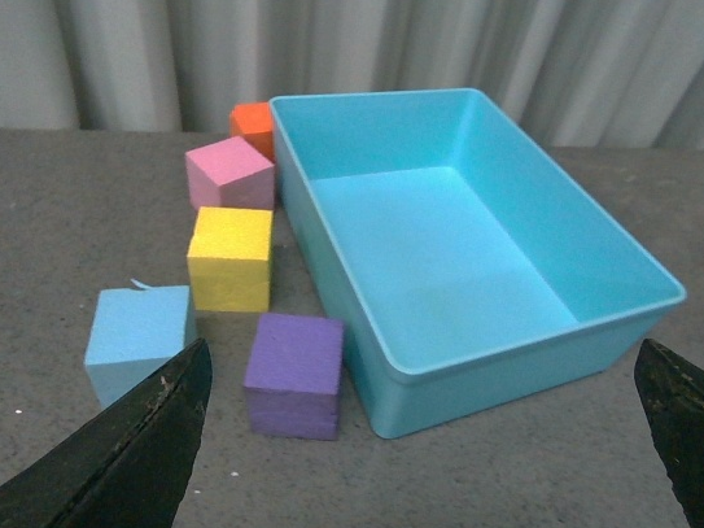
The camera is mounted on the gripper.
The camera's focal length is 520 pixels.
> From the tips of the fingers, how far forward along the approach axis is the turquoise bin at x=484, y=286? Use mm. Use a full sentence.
The remaining forward travel before the fingers are even with the turquoise bin at x=484, y=286 is 313 millimetres.
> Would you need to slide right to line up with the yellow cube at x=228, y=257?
no
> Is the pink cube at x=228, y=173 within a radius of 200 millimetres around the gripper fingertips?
no
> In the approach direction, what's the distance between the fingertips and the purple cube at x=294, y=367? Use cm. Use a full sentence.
Depth-wise, along the approach, the purple cube at x=294, y=367 lies in front of the fingers by 15.6 centimetres.
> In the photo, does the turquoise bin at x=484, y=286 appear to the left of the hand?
no
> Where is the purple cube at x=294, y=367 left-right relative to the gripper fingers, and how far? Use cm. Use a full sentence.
In the left-right direction, the purple cube at x=294, y=367 is displaced from the claw by 5.5 centimetres to the left.
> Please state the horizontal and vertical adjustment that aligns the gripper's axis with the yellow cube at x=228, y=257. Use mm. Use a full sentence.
The sideways and vertical offset from the gripper's axis to the yellow cube at x=228, y=257 is 111 millimetres to the left and 128 millimetres down.
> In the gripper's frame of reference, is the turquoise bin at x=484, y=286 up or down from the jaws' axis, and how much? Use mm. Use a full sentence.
For the arm to point straight at the turquoise bin at x=484, y=286, its up/down shift in the gripper's frame is 207 millimetres down.
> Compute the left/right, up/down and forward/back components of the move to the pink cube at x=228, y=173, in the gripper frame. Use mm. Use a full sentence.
The TCP reaches the pink cube at x=228, y=173 after a tool-frame translation of 133 millimetres to the left, 106 millimetres down and 339 millimetres forward.
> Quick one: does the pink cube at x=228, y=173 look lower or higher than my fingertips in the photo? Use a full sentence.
The pink cube at x=228, y=173 is higher in the photo.
